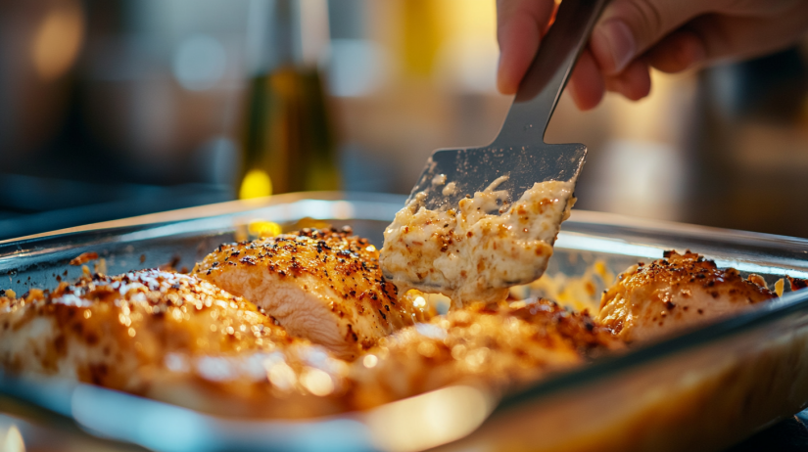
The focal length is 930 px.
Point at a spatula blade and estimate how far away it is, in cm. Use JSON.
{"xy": [492, 168], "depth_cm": 36.3}
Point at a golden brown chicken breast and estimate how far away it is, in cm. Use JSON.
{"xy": [315, 288], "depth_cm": 35.1}
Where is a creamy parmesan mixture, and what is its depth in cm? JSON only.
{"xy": [476, 243], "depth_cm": 33.5}
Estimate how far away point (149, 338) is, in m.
0.290
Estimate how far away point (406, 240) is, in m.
0.348
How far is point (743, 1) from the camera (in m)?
0.454
